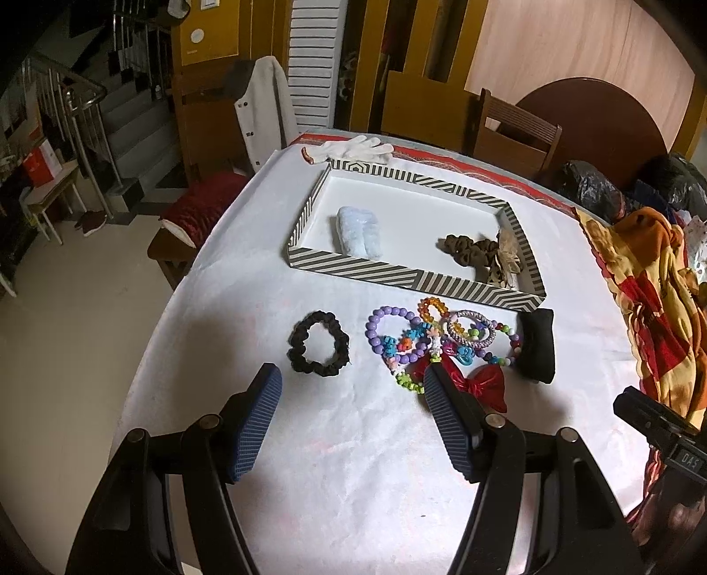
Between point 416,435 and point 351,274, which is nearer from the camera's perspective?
point 416,435

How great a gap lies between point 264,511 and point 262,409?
0.175 m

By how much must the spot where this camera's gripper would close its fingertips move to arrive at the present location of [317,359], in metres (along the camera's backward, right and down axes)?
(-0.132, -0.036, 0.027)

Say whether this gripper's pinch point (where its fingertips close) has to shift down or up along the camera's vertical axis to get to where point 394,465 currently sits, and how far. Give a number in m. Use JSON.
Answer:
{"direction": "down", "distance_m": 0.118}

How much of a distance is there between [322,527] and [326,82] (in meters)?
1.254

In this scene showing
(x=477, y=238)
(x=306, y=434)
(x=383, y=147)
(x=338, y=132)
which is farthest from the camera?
(x=338, y=132)

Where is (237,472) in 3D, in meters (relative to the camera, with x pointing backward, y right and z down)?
(-0.061, -0.033, 0.050)

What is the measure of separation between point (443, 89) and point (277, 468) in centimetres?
115.1

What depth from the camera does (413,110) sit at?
0.849 m

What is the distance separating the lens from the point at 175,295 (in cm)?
28.9

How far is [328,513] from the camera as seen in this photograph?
18.0cm

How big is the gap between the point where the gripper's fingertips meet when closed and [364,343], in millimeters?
150

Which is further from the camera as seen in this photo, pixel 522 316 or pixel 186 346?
pixel 522 316

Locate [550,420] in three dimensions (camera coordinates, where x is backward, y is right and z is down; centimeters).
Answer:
(-24.2, 24.1, 15.2)

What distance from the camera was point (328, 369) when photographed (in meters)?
0.252

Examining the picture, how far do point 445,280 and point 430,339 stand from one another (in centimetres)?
6.8

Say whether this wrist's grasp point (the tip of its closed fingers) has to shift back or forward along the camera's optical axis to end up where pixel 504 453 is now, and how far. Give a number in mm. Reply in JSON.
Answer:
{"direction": "back", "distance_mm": 73}

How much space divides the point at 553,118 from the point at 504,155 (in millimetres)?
371

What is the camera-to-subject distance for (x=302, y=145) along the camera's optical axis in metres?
0.519

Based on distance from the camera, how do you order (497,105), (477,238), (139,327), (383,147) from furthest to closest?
(139,327) → (497,105) → (383,147) → (477,238)

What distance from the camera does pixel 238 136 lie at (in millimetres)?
838

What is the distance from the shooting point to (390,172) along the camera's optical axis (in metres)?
0.428

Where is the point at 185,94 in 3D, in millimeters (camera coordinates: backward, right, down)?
(-661, -642, -769)

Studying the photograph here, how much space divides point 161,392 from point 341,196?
0.372m

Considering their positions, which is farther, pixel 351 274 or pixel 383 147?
pixel 383 147

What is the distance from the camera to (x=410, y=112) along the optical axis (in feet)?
2.812

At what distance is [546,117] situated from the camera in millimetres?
767
